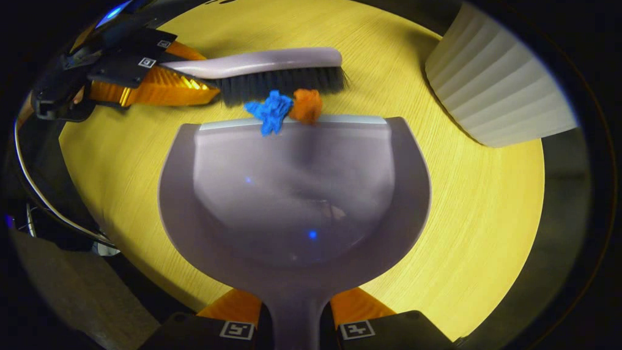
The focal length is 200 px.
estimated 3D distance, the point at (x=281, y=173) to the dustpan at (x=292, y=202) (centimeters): 3.0
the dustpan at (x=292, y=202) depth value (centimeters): 15.8
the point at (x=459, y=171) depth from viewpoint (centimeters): 19.7
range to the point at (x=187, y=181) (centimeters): 14.8
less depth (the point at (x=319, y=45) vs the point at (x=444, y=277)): point at (x=444, y=277)
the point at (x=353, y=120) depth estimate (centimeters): 17.6
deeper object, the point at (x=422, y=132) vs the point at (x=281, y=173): point at (x=422, y=132)
